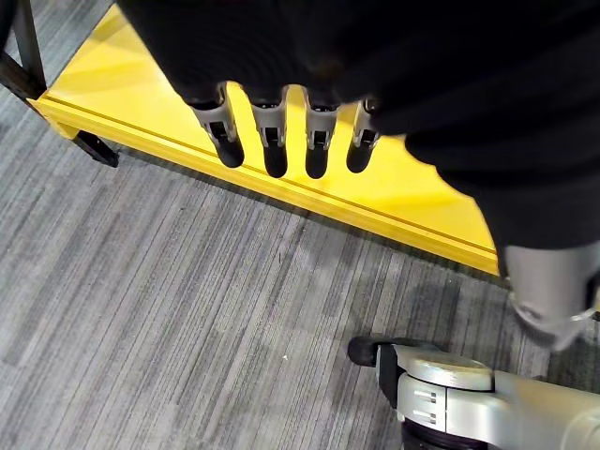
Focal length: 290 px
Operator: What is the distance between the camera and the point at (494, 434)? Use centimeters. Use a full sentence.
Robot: The estimated depth of the point at (494, 434) from the camera is 24.9 centimeters.
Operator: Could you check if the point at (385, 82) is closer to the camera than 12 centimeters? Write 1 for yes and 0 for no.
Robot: 1
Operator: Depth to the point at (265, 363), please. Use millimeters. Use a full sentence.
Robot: From where the picture was taken, the point at (265, 363) is about 568 millimeters away.
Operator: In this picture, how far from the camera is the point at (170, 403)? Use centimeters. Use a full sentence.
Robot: The camera sees the point at (170, 403) at a depth of 54.8 centimeters.
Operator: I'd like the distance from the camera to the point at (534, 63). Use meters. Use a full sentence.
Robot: The point at (534, 63) is at a depth of 0.047 meters.
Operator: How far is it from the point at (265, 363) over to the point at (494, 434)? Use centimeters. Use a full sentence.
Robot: The straight-line distance between the point at (265, 363) and the point at (494, 434) is 40.5 centimeters.
